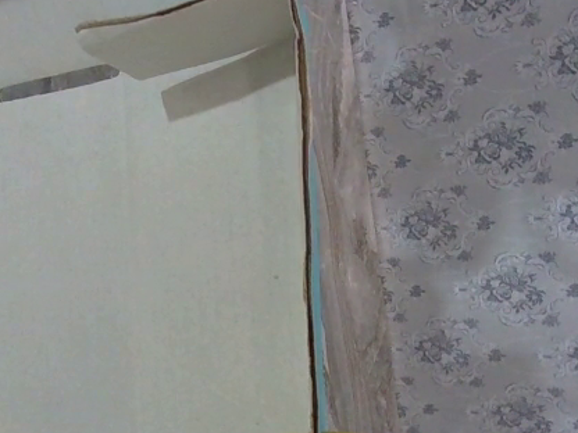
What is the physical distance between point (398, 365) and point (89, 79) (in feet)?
1.39

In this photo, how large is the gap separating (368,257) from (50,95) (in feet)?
1.02

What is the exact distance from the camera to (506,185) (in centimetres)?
42.6

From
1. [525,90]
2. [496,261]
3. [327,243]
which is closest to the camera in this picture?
[327,243]

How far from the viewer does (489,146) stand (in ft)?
1.41

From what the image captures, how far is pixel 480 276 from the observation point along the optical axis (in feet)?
1.47

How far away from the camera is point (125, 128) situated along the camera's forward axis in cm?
14.8

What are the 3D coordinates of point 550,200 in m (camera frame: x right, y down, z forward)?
(0.202, -0.012, 0.411)

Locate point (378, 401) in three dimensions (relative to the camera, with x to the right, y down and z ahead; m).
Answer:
(0.074, 0.152, 0.432)

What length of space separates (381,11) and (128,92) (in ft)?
1.16

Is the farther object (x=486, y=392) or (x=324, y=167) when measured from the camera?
(x=486, y=392)

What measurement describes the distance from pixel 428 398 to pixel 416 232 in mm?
160

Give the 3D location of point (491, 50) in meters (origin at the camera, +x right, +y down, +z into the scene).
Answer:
(0.154, -0.126, 0.416)

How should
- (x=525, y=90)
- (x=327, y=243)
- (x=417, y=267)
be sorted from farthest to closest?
1. (x=417, y=267)
2. (x=525, y=90)
3. (x=327, y=243)

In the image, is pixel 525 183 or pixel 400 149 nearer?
pixel 525 183

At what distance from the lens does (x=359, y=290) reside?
414mm

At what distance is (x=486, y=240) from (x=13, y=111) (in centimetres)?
37.4

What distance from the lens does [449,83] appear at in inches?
17.15

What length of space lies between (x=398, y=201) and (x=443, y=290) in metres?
0.09

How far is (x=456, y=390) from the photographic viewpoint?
0.48 metres

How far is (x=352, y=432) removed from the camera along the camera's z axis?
0.39 metres

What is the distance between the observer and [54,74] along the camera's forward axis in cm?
15.7

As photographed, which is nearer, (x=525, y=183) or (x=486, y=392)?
(x=525, y=183)
